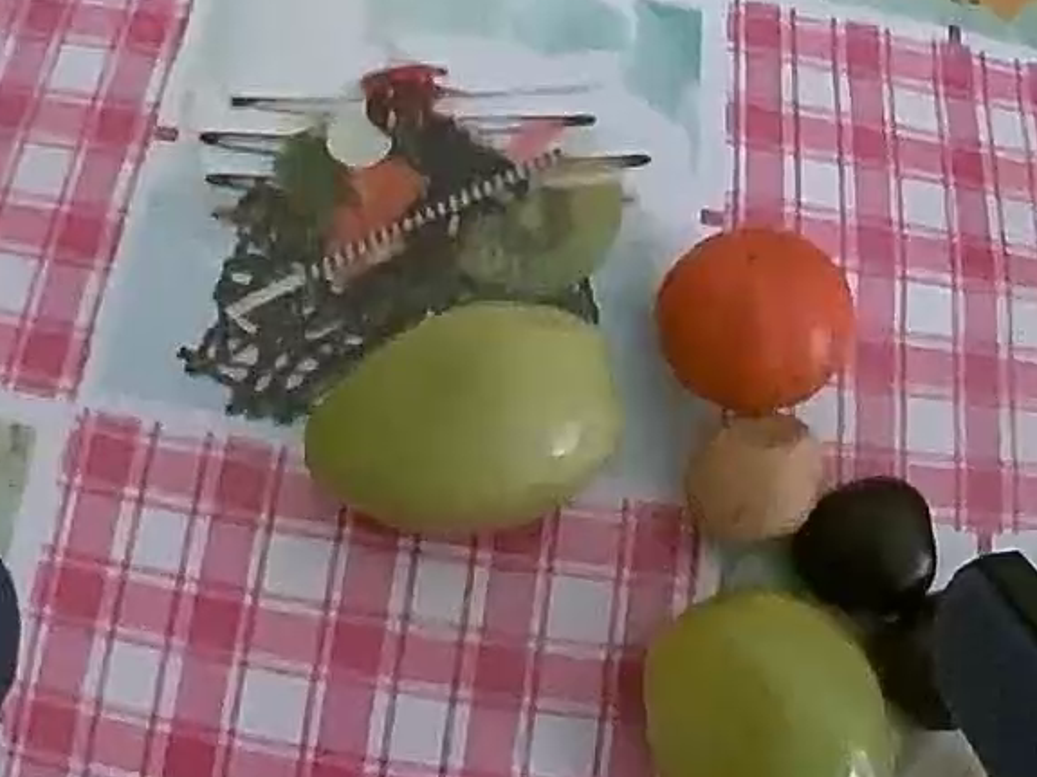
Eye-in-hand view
(1) To stop the small tan round fruit at [754, 475] from being pushed sideways into the green fruit at [473, 419], which side of the small tan round fruit at [754, 475] should a stopper go on, left or right, as the camera sees it?
Solution: Left.
(2) Suppose the small tan round fruit at [754, 475] got nudged directly away from the green fruit at [473, 419]. Would it move to the right or left in the image?
Solution: Right.
